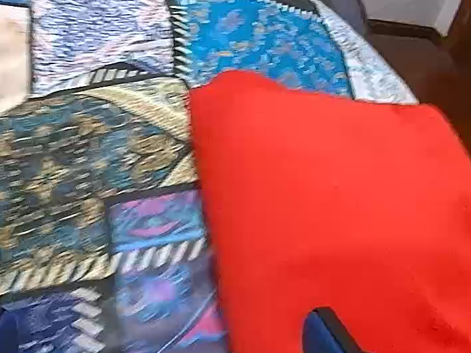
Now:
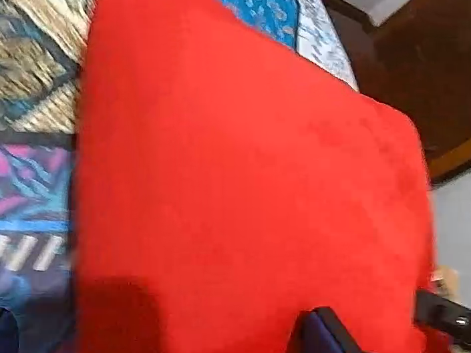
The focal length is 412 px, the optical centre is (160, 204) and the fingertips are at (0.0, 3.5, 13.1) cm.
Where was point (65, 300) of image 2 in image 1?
[211, 273]
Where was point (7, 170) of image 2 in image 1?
[162, 209]
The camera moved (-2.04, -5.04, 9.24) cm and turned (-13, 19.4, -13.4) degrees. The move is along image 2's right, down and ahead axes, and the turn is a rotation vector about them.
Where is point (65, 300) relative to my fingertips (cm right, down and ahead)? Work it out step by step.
Match in image 1: (211, 273)
Lens distortion: small
Without the rotation = (211, 273) rotated by (13, -19.4, 13.4) degrees = (64, 173)
Disparity in y = 173 - 300 = -127 px
Pixels from centre = 173 - 204 = -31 px
Depth = (focal length × move down - pixels from centre × move ahead) / disparity = (412 × (-5.04) - (-31) × 9.24) / (-127) = (-2076.48 - (-286.44)) / (-127) = -1790.04 / (-127) = 14.1 cm
Right of the camera ≈ -3.4 cm
Down from the camera ≈ 3.4 cm
From the fingertips = (right, down, depth) - fingertips = (-3.4, 3.4, 14.1) - (0.0, 3.5, 13.1) = (-3.4, -0.1, 1.0) cm
Is that point where the fingertips would close? maybe
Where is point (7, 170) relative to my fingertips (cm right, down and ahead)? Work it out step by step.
Match in image 1: (162, 209)
Lens distortion: small
Without the rotation = (162, 209) rotated by (13, -19.4, 13.4) degrees = (26, 95)
Disparity in y = 95 - 170 = -75 px
Pixels from centre = 95 - 204 = -109 px
Depth = (focal length × move down - pixels from centre × move ahead) / disparity = (412 × (-5.04) - (-109) × 9.24) / (-75) = (-2076.48 - (-1007.16)) / (-75) = -1069.32 / (-75) = 14.3 cm
Right of the camera ≈ -5.6 cm
Down from the camera ≈ -1.3 cm
From the fingertips = (right, down, depth) - fingertips = (-5.6, -1.3, 14.3) - (0.0, 3.5, 13.1) = (-5.6, -4.8, 1.2) cm
Is that point where the fingertips would close? no
